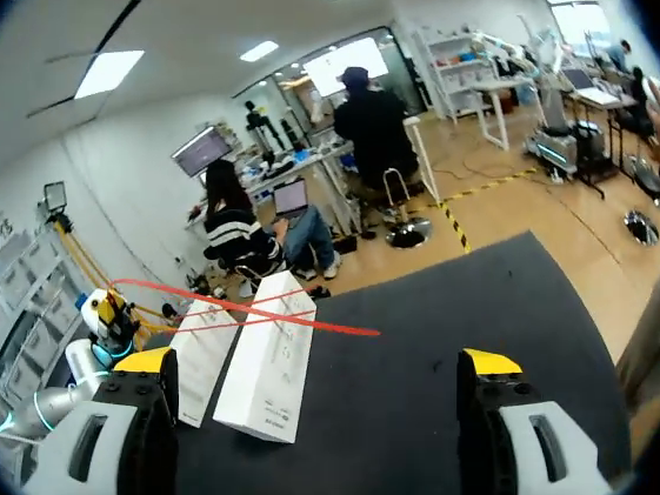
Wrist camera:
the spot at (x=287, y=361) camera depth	34.3 cm
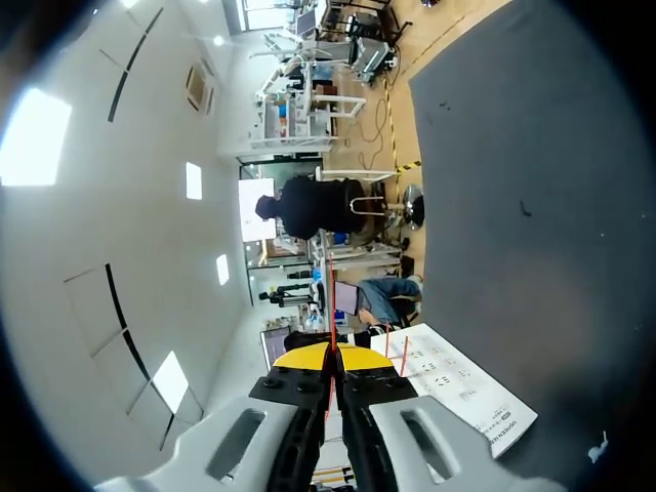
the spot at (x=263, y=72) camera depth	333.7 cm
